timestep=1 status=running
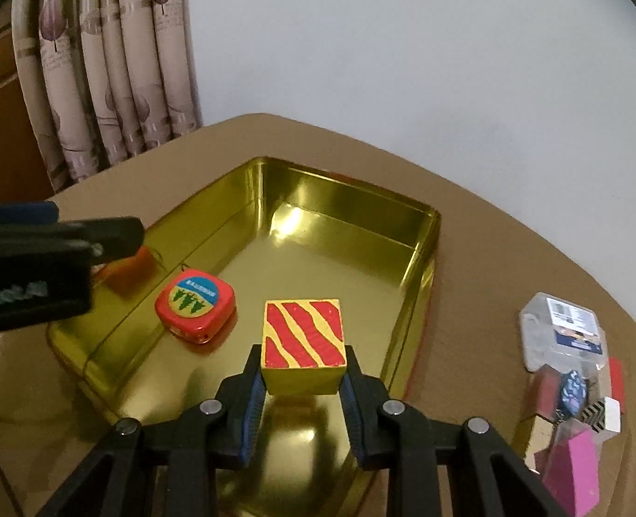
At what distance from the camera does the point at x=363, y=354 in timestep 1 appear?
Approximately 0.175m.
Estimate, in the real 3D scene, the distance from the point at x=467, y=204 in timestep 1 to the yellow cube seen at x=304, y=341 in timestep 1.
Approximately 0.307m.
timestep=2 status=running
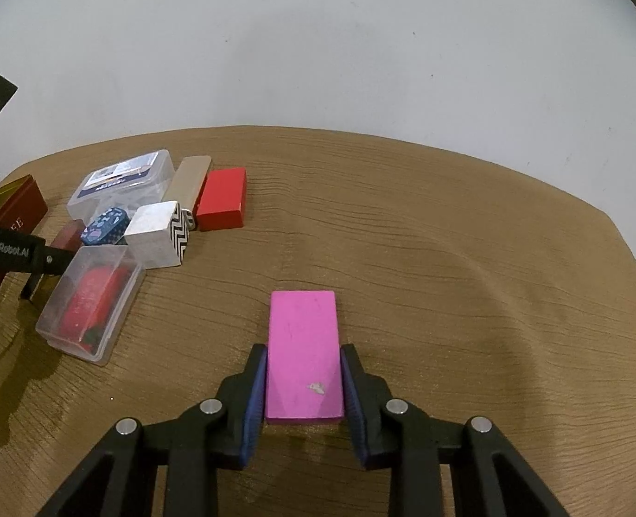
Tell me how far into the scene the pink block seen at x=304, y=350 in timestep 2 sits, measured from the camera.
Approximately 0.109m.
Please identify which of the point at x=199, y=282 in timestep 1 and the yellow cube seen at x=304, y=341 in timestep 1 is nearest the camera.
The yellow cube seen at x=304, y=341 in timestep 1.
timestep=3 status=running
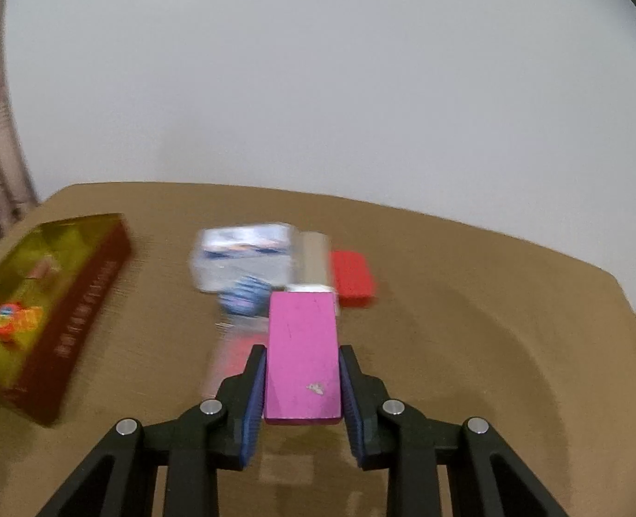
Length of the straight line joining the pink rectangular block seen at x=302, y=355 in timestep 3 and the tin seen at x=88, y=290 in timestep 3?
Approximately 0.220m.
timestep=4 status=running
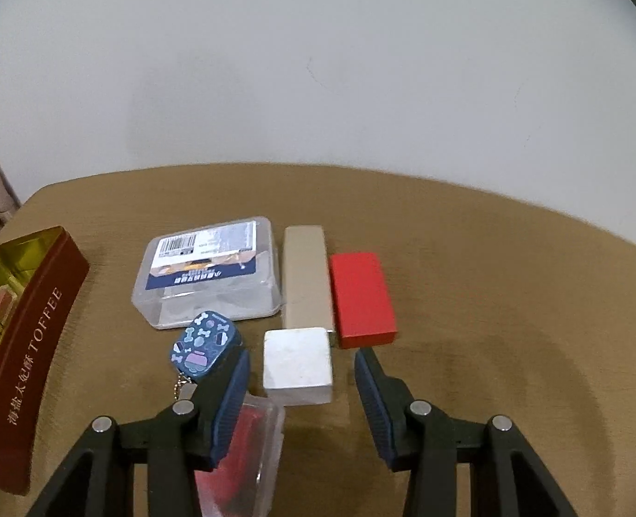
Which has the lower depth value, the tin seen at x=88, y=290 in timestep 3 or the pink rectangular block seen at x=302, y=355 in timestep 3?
The pink rectangular block.
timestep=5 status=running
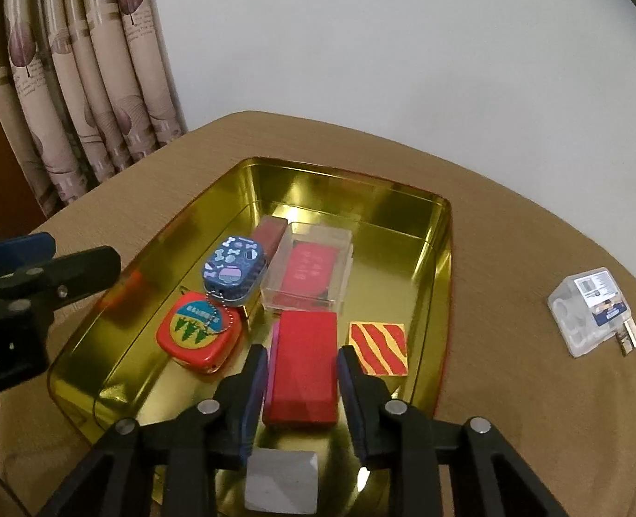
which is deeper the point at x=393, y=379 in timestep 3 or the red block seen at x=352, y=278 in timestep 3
The red block seen at x=352, y=278 in timestep 3.
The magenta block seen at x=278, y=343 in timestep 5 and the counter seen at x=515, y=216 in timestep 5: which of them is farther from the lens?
The counter.
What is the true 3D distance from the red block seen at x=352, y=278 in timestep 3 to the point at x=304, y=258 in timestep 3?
Approximately 0.049m.
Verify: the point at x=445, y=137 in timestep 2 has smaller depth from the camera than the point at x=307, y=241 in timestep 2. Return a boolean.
False
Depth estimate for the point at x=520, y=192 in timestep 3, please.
Approximately 0.312m.
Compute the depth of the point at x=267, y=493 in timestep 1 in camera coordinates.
Approximately 0.111m.
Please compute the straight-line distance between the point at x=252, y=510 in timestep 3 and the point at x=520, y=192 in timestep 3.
Approximately 0.443m.
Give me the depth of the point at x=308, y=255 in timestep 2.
Approximately 0.165m.
